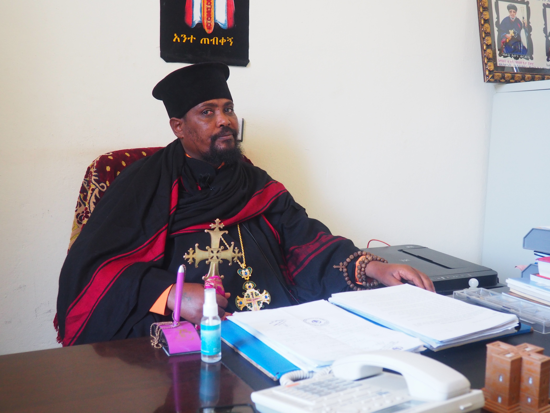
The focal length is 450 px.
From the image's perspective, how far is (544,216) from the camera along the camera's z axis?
92.7 inches

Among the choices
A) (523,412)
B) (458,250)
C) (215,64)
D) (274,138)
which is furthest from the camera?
(458,250)

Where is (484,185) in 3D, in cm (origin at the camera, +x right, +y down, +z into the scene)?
(128, -13, 274)

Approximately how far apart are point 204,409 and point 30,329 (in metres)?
1.54

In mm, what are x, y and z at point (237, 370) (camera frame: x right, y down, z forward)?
(-69, 300, 821)

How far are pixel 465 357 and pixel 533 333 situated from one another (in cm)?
28

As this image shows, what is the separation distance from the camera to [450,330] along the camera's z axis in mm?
917

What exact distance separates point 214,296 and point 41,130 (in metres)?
1.39

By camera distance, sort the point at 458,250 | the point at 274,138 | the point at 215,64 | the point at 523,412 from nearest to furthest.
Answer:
1. the point at 523,412
2. the point at 215,64
3. the point at 274,138
4. the point at 458,250

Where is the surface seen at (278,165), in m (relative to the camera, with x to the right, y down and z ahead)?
(0.02, -0.21, 2.29)

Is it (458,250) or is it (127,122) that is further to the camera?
(458,250)

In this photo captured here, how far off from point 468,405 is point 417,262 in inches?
52.1

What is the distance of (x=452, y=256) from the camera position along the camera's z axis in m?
2.23

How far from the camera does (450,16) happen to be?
2527mm

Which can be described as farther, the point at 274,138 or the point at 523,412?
the point at 274,138

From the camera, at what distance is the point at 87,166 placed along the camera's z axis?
1.94m

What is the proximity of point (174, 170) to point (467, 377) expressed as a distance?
1.27 metres

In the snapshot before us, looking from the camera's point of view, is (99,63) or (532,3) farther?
(532,3)

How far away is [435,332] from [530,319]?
0.36 metres

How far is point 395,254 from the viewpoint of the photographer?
6.68 feet

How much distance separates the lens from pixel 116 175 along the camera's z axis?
1.80m

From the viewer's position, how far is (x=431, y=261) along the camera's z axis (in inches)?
76.5

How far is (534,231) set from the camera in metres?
1.35
